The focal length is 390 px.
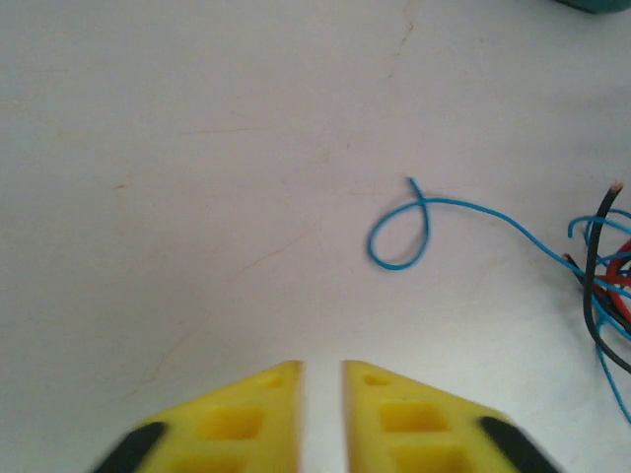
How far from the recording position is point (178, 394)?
0.112 m

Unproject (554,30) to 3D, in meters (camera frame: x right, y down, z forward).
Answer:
(0.136, -0.117, 0.218)

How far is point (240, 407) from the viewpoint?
0.071 metres

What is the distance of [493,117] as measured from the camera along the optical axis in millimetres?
185

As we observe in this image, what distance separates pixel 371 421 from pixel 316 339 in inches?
2.70

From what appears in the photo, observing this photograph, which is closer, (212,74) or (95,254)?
(95,254)

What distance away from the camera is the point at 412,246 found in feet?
0.504

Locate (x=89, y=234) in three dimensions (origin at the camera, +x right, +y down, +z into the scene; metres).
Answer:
(-0.065, -0.001, 0.111)

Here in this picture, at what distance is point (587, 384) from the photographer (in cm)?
17.7

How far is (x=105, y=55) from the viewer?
0.121 metres

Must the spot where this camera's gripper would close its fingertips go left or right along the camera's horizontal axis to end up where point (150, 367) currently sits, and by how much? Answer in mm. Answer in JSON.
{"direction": "left", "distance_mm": 49}

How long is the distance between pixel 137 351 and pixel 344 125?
10.7 centimetres

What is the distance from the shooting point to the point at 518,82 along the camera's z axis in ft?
0.649

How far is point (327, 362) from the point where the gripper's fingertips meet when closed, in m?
0.039

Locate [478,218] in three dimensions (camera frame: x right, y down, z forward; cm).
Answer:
(7.2, -0.8, 17.0)

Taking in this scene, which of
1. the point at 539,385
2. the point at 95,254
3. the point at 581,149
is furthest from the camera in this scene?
the point at 581,149

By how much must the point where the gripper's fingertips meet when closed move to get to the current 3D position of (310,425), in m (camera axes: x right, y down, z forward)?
(-0.004, 0.027, 0.032)

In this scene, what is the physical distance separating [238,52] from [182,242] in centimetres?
7.2

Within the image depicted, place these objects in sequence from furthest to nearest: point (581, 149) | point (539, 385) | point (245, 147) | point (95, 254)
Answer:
point (581, 149), point (539, 385), point (245, 147), point (95, 254)

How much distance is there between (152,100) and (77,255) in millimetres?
54

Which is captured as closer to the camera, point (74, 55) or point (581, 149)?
point (74, 55)

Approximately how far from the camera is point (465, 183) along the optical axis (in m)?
0.171

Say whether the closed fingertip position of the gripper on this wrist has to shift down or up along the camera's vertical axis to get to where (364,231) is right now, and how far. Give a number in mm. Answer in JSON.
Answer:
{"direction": "up", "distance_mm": 37}

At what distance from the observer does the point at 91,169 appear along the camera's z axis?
0.114m

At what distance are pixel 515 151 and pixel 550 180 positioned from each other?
26mm

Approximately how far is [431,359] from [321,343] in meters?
0.046

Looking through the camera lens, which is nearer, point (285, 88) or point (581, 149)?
point (285, 88)
